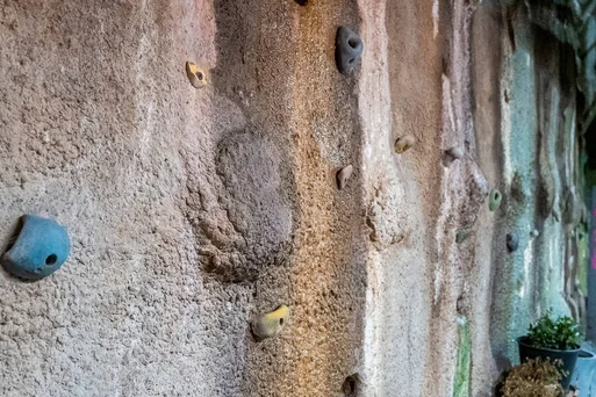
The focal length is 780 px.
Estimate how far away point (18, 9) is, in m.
1.717
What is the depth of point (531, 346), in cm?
357.0
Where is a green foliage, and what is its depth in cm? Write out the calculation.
Location: (554, 333)
Endpoints: (529, 333), (580, 336)
Apparent span = √((580 - 529)² + (336 - 333)²) = 51 px
Physical span ≈ 23.8 cm
Distance from the camera = focal length · physical span / apparent span = 780 · 23.8 / 51 = 364.0 cm
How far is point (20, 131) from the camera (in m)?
1.718
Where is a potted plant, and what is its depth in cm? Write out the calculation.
Location: (553, 344)
Endpoints: (530, 326), (575, 362)
Apparent span = √((575 - 530)² + (362 - 326)²) = 58 px
Physical span ≈ 26.7 cm
Distance from the camera = focal length · physical span / apparent span = 780 · 26.7 / 58 = 359.1 cm
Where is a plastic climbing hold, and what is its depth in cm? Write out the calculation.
Location: (36, 248)
Endpoints: (12, 273), (59, 225)
Apparent span = √((59 - 12)² + (273 - 225)²) = 67 px
Physical span ≈ 14.7 cm
Distance from the camera = focal length · physical span / apparent span = 780 · 14.7 / 67 = 171.1 cm
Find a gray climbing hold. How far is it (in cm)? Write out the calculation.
Location: (347, 50)
Endpoints: (347, 28), (347, 73)
Apparent span = 73 - 28 = 45 px
Physical span ≈ 13.4 cm
Distance from the camera = focal length · physical span / apparent span = 780 · 13.4 / 45 = 232.3 cm
